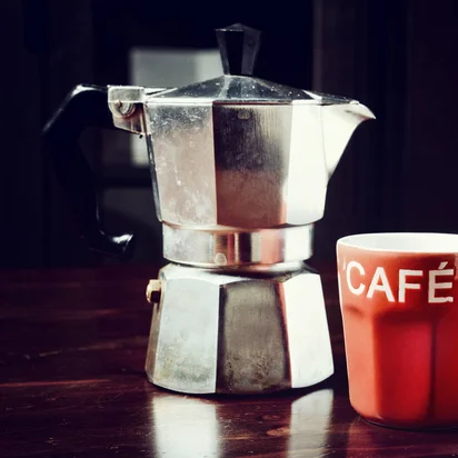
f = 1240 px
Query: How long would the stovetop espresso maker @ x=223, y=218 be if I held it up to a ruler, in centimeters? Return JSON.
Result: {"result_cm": 17.1}
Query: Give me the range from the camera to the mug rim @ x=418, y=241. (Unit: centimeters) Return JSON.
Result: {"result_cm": 56.4}
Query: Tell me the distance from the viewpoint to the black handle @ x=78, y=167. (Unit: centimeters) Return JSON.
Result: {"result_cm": 61.3}
